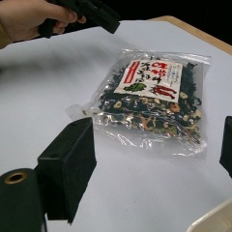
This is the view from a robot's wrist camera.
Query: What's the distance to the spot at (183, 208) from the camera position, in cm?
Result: 21.8 centimetres
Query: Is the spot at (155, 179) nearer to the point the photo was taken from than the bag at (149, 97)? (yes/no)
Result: Yes
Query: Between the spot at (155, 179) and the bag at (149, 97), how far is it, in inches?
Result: 4.8 inches
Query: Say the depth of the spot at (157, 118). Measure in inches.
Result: 11.3 inches
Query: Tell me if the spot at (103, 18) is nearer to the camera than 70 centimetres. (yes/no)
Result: Yes
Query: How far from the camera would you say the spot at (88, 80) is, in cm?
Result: 40.3 centimetres
